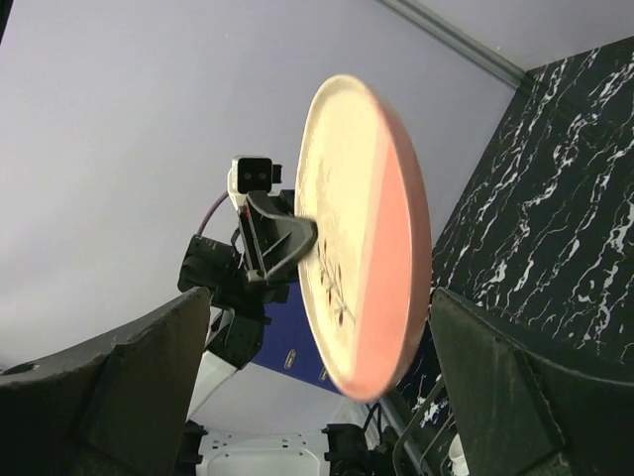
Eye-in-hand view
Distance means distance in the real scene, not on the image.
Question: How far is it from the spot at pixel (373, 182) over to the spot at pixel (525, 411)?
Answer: 5.4in

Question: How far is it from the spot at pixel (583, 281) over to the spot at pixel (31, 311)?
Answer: 38.7in

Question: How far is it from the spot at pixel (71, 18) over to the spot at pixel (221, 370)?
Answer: 26.9in

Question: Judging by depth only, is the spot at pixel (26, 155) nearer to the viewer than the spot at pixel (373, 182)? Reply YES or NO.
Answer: NO

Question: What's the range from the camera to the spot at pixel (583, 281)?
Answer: 19.2in

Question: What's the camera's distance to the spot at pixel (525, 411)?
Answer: 3.1in

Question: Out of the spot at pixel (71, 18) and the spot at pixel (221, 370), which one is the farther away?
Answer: the spot at pixel (71, 18)

